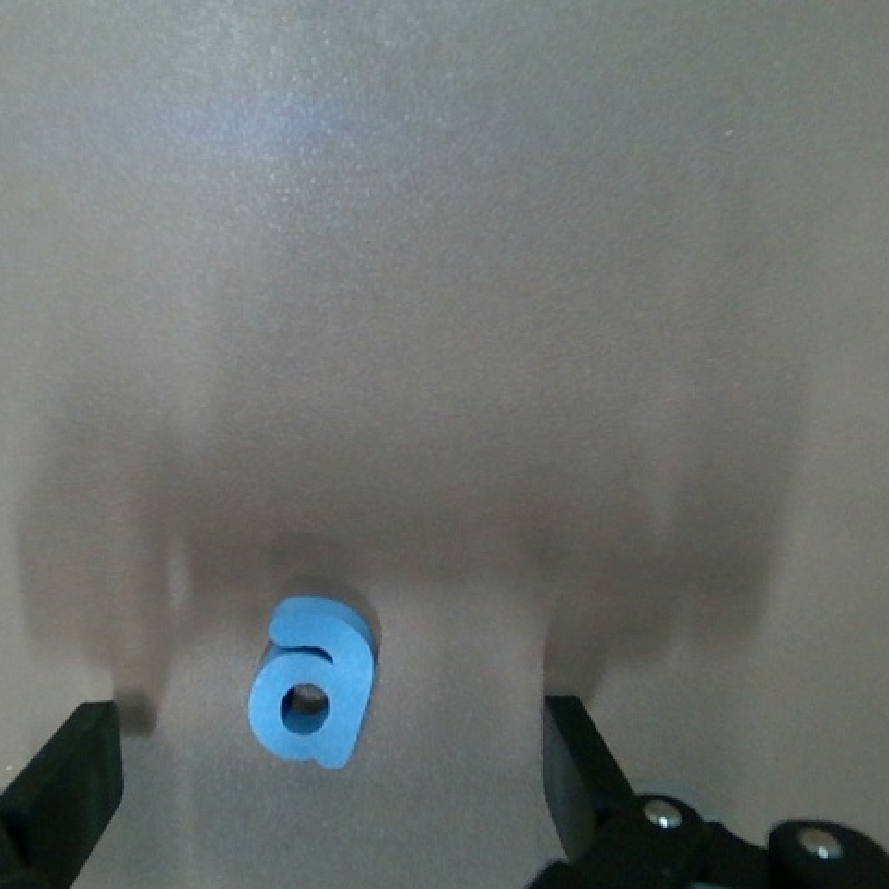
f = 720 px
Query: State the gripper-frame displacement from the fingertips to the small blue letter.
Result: 0.1 inches to the left, 0.4 inches up, 0.5 inches back
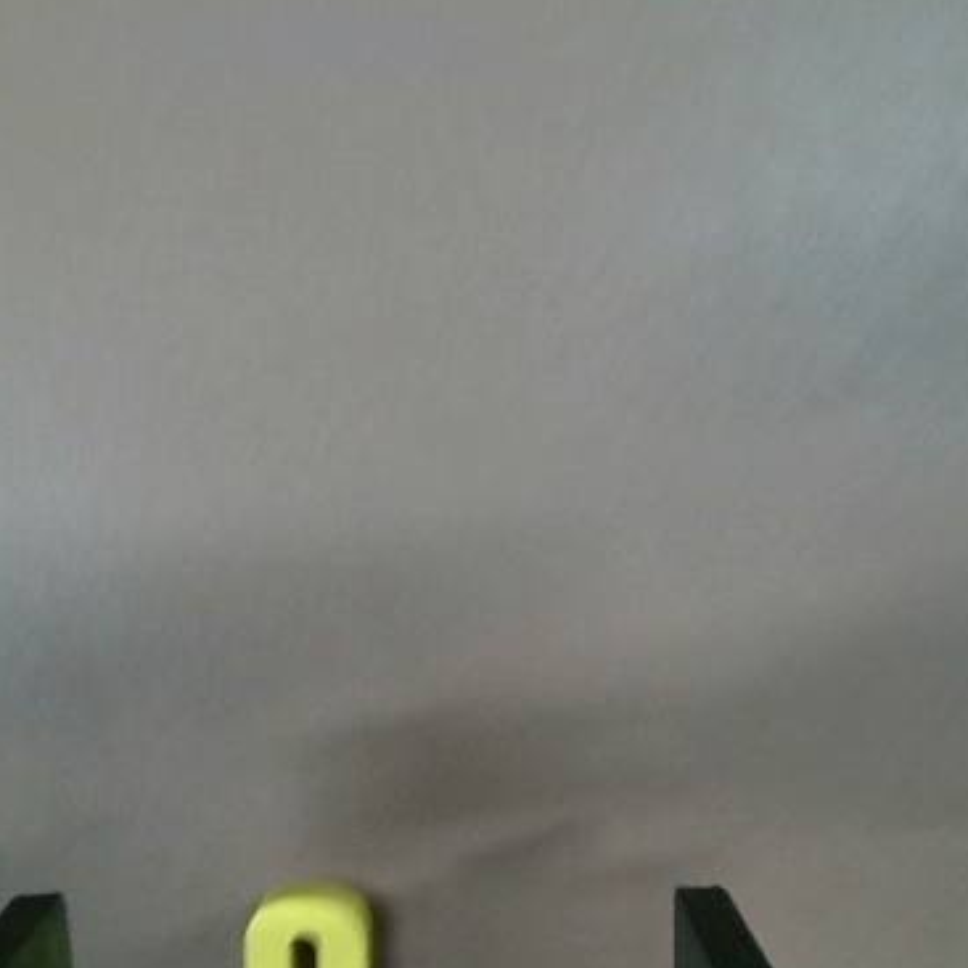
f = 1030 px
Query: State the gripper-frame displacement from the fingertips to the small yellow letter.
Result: 0.4 inches to the left, 0.7 inches down, 1.2 inches forward
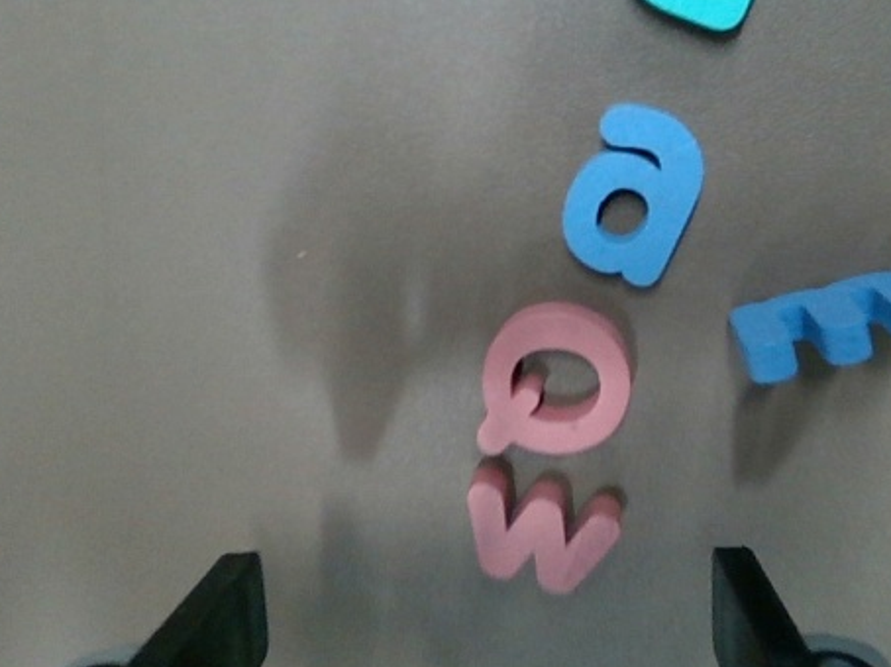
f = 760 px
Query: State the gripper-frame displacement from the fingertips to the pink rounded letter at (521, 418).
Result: 0.3 inches to the right, 1.2 inches up, 0.1 inches forward
